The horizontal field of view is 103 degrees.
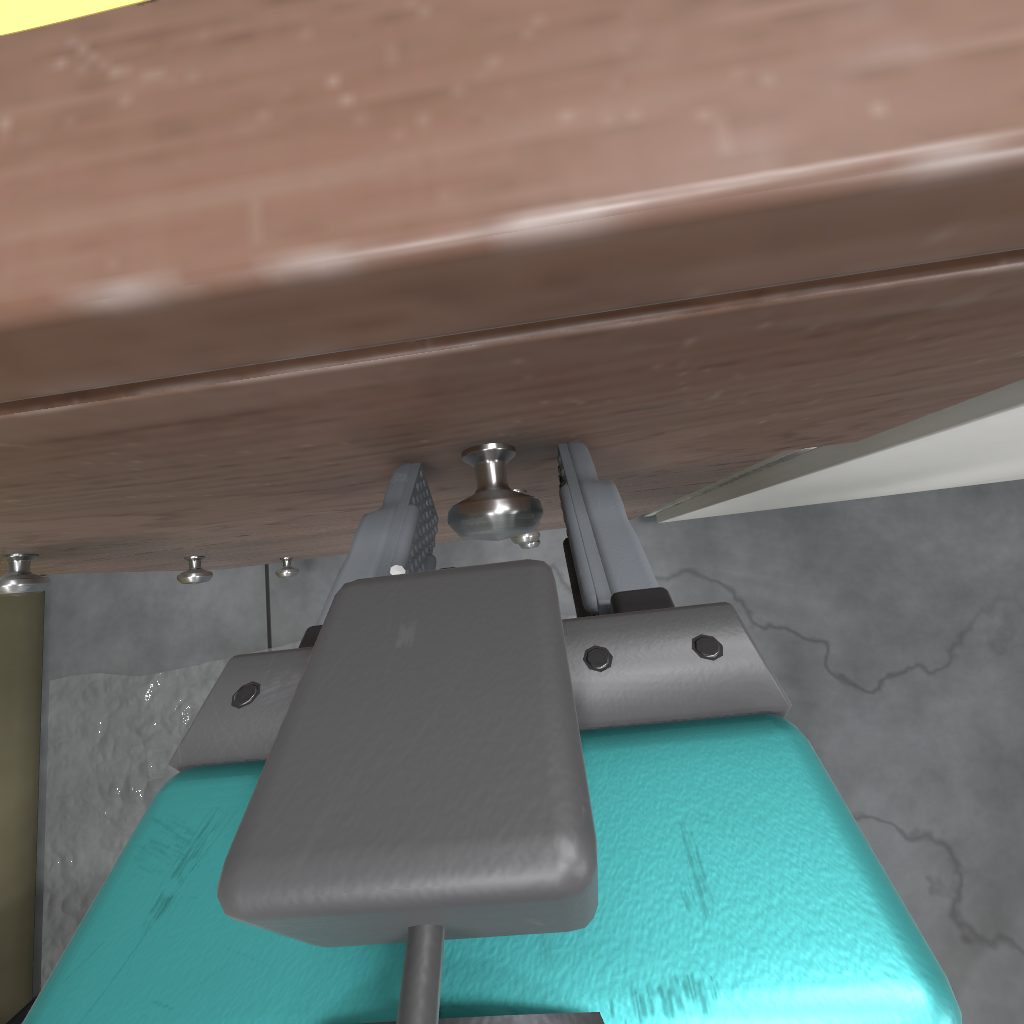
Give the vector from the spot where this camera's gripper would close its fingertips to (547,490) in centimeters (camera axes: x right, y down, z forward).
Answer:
(3.4, -0.6, 15.6)

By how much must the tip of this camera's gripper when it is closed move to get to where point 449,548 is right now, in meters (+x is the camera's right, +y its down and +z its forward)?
(-0.119, 0.085, 0.656)

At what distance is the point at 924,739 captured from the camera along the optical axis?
71.3 cm

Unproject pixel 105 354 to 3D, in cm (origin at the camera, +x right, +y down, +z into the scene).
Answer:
(-6.6, -2.5, 6.5)

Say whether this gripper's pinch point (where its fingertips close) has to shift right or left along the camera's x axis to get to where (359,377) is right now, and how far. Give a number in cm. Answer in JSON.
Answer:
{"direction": "left", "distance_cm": 2.5}

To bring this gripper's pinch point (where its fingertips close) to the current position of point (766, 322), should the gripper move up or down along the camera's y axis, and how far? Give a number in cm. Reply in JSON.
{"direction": "up", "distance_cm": 2.7}

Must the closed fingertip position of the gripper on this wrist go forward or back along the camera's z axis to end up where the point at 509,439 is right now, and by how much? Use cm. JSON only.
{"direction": "back", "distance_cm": 2.1}

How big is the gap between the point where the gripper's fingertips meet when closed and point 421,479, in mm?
28

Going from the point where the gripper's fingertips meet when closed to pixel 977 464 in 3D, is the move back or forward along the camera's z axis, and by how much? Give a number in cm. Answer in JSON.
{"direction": "forward", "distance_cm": 21.7}

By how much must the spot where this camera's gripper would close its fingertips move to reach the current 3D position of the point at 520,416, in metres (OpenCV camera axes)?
(0.009, -0.017, -0.041)

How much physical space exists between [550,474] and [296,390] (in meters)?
0.133

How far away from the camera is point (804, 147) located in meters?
0.049

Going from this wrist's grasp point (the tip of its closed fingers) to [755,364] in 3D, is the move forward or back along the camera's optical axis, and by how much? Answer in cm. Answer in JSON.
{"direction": "back", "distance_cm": 5.8}

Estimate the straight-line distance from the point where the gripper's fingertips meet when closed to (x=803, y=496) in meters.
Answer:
0.510

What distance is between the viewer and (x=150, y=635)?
0.837 metres

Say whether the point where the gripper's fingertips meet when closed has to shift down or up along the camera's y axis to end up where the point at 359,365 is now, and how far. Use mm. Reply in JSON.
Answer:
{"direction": "up", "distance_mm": 18}

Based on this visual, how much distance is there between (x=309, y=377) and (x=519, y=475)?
0.402 feet

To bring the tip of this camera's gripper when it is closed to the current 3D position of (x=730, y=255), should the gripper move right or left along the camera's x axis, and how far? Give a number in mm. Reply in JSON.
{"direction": "right", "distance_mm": 39}

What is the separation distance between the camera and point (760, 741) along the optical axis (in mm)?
53

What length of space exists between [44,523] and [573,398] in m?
0.238
